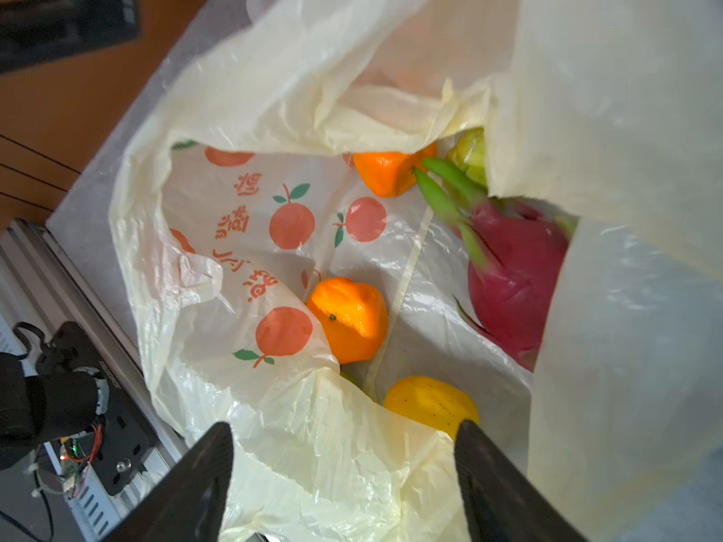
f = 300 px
Input: Check whether the yellow fruit seen at x=424, y=399 sits less than 10 inches away from the jaw tips. (Y/N)
Output: Y.
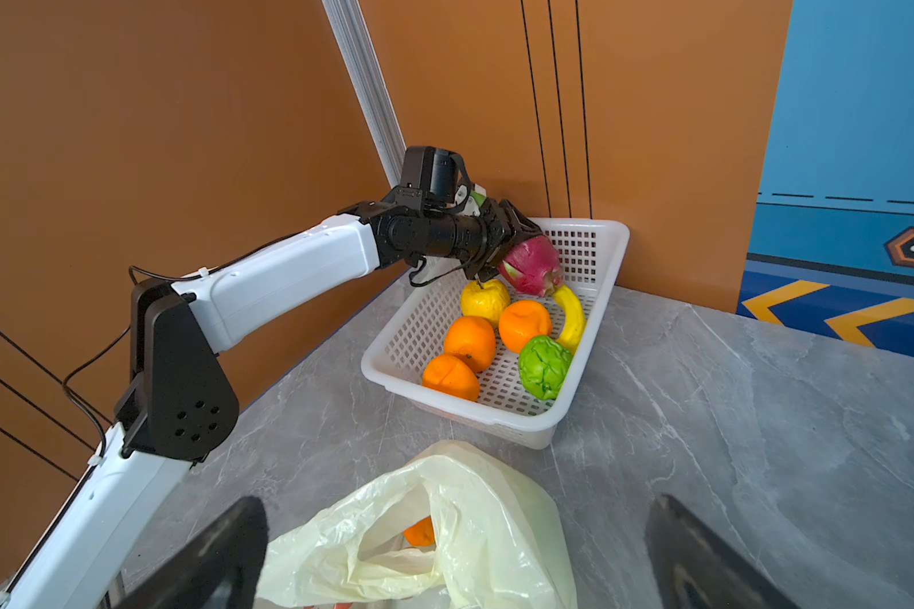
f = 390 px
Input: Check whether the green fruit seen at x=546, y=358 sits less than 10 inches away from the jaw tips. (Y/N)
Output: N.
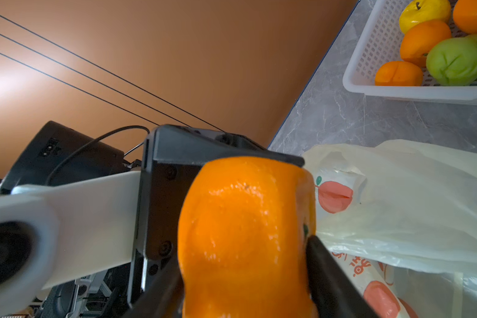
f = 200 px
Input: Check whether the green fruit seen at x=458, y=57 sits less than 10 inches away from the jaw tips. (Y/N)
Output: N.
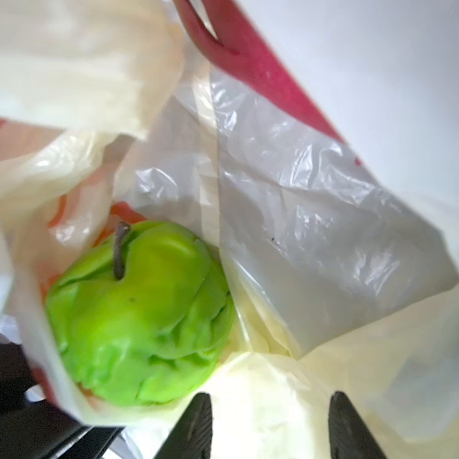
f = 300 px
Input: Check whether the green fruit sits less than 3 inches away from the jaw tips. (Y/N)
Output: Y.
